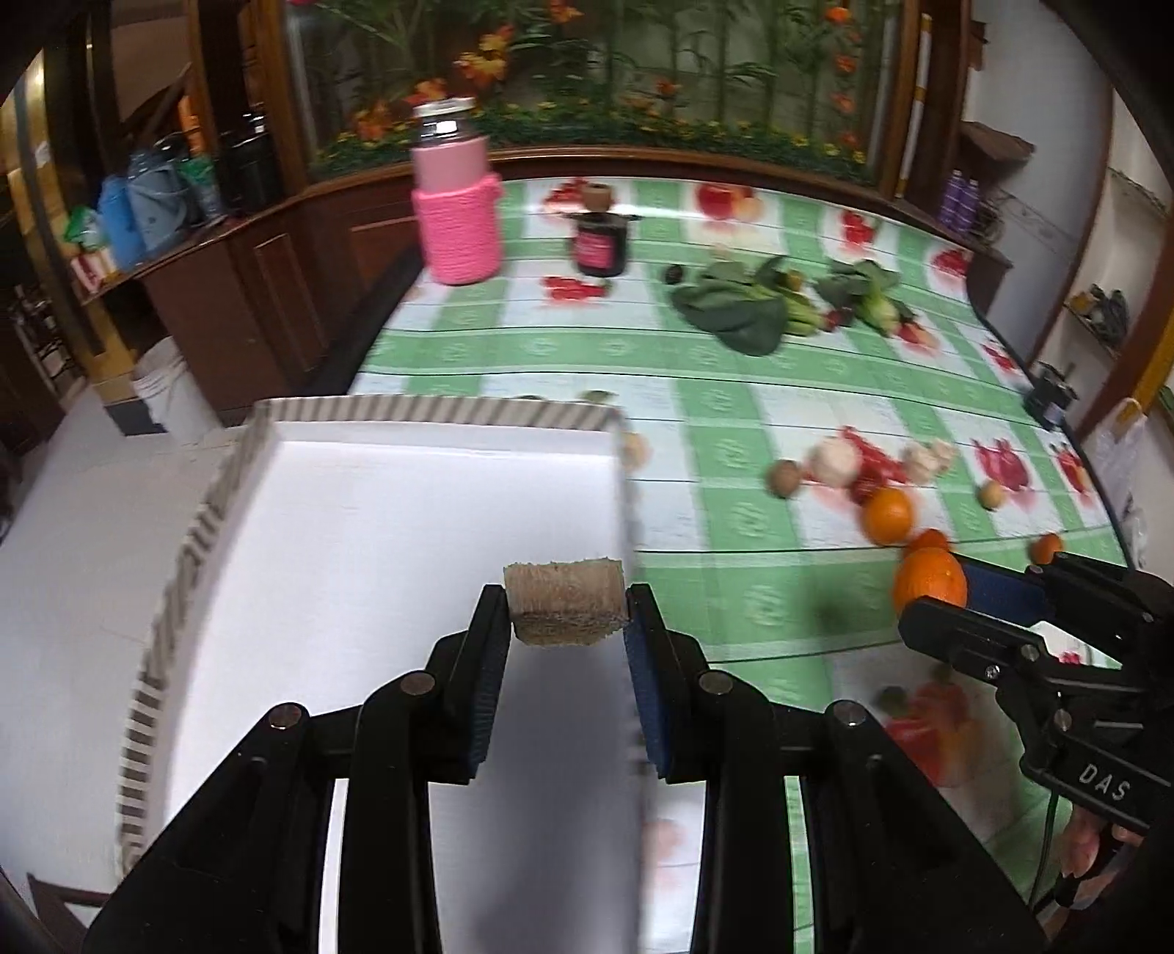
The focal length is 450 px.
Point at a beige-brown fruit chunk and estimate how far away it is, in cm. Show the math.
Pixel: (566, 600)
Edges: (508, 606), (624, 600)
Size in the image = sqrt((624 - 508)^2 + (606 - 600)^2) = 116 px
Actual size ≈ 2.9 cm
Depth = focal length * actual size / size in the image = 450 * 2.9 / 116 = 11.2 cm
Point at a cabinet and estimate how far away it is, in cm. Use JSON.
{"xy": [243, 294], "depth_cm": 99.4}
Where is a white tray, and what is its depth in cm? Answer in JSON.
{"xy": [412, 507], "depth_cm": 23.5}
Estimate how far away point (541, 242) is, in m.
0.474
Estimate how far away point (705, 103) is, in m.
0.882
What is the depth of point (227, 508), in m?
0.203
